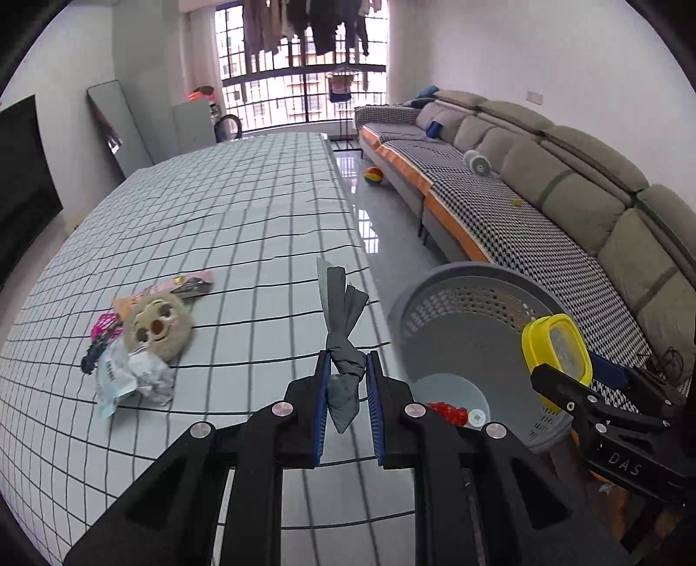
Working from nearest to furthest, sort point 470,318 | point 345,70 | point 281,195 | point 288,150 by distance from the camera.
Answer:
point 470,318, point 281,195, point 288,150, point 345,70

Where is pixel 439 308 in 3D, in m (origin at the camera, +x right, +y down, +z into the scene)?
(0.134, 0.026, 0.377)

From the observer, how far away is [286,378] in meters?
0.206

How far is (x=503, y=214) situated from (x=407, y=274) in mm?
602

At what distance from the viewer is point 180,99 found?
155.4 cm

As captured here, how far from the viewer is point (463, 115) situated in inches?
69.10

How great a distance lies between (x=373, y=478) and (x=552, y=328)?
0.523 feet

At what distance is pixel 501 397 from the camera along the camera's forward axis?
0.383 m

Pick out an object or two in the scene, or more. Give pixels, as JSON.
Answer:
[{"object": "pink shuttlecock", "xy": [104, 325]}]

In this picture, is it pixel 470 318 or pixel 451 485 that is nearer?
pixel 451 485

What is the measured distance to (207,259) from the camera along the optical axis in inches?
12.53

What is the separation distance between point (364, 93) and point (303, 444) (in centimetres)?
429.3

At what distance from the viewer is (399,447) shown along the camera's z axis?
6.5cm

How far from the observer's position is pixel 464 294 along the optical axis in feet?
1.209

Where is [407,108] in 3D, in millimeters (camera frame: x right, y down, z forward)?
(627, -1950, 2313)

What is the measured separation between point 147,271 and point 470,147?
203.7 centimetres

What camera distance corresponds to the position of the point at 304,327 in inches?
9.55

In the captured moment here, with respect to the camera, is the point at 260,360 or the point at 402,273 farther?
the point at 402,273
